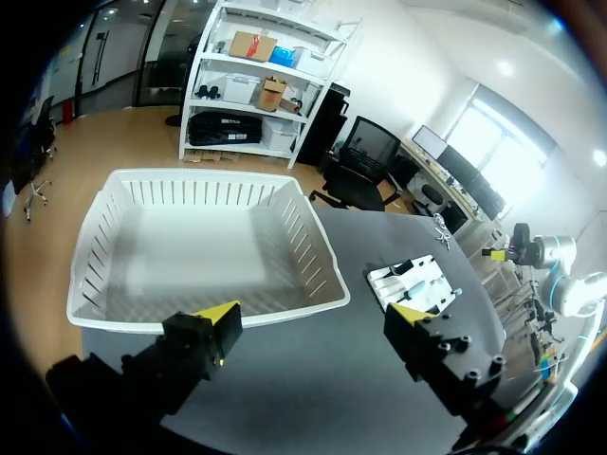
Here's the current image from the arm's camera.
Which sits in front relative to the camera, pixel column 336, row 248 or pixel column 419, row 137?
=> pixel column 336, row 248
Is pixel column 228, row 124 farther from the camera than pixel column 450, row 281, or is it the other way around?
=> pixel column 228, row 124
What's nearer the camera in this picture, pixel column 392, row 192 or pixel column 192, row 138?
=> pixel column 192, row 138
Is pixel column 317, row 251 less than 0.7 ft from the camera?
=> no
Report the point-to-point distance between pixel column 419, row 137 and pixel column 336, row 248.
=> 9.9 ft
